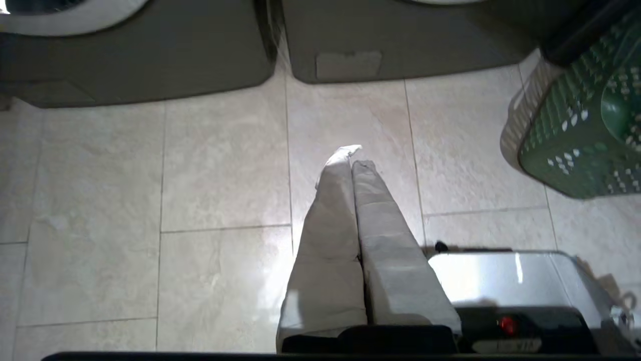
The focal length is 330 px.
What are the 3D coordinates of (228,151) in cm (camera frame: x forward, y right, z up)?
(87.5, -24.7, 9.0)

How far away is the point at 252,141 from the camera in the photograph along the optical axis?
2.884 feet

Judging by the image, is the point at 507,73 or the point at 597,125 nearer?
the point at 597,125

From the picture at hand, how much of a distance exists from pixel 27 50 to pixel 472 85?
1.064 meters

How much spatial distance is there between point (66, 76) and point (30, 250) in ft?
1.487

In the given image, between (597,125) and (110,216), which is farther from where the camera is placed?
(110,216)

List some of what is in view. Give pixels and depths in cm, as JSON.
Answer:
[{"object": "pale tiled floor", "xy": [221, 165], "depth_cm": 86.7}]

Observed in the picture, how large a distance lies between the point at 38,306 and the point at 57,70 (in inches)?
22.53

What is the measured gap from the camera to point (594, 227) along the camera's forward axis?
2.686ft

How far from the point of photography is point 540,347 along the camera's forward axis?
0.528 meters

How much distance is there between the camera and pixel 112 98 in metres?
0.860

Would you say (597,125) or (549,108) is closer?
(597,125)

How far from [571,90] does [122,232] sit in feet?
3.706

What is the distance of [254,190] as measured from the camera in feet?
2.793

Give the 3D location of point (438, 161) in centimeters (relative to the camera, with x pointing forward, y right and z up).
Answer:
(86.1, 31.7, 6.2)

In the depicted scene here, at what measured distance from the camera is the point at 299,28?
68.4cm

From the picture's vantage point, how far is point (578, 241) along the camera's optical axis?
812 mm

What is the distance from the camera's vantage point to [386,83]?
0.908m
